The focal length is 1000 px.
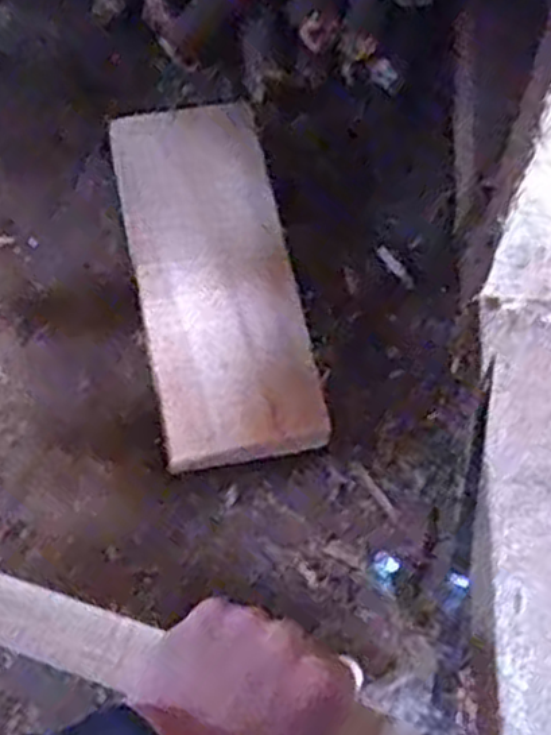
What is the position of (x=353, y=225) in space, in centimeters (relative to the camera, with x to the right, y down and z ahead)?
(5.5, -10.0, 71.4)

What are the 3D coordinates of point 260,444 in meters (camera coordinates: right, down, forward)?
(-0.009, 0.046, 0.602)

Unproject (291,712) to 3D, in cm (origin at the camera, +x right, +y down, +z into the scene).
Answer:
(0.7, 15.1, 44.0)

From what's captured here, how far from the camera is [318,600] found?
58.5 centimetres

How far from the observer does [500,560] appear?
0.517 m

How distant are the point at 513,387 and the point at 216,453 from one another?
0.573 feet

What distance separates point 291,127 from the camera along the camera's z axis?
731 millimetres

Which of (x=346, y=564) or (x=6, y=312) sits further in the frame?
(x=6, y=312)

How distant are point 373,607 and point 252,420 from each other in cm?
13.0

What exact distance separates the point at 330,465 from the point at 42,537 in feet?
0.593

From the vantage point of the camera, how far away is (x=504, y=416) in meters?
0.554

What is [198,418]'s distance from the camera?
1.951 ft

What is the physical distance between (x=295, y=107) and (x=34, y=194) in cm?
19.9

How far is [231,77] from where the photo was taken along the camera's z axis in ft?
2.407

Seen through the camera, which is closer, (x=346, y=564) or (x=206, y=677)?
(x=206, y=677)

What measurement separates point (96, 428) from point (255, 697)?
0.239 meters

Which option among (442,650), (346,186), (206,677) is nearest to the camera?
(206,677)

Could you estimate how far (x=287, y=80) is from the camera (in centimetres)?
73.1

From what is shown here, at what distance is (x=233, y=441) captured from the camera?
596 millimetres

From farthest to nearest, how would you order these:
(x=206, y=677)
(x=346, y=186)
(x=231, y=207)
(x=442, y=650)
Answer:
(x=346, y=186) > (x=231, y=207) > (x=442, y=650) > (x=206, y=677)

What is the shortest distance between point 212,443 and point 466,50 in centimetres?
32.0

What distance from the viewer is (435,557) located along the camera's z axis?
595 mm

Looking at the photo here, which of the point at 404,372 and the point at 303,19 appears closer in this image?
the point at 404,372
